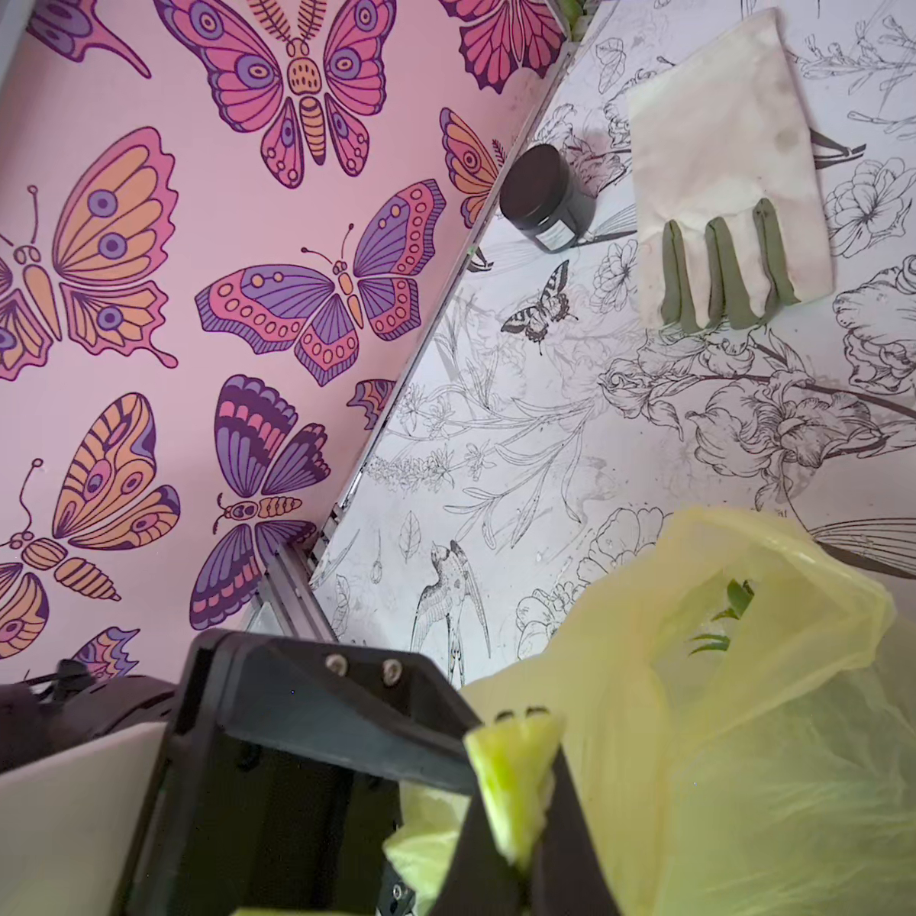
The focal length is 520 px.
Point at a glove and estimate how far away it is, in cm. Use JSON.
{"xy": [729, 204], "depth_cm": 38.8}
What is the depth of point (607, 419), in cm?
42.3
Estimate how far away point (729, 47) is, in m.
0.424
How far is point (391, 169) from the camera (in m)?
0.575
